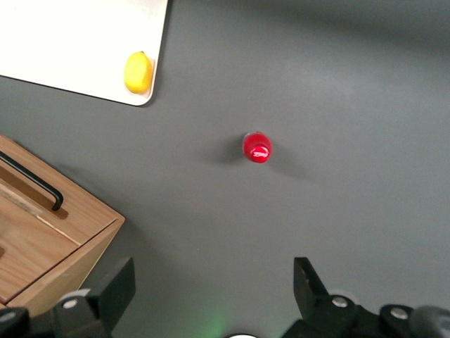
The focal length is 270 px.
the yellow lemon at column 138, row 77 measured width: 5.4 cm
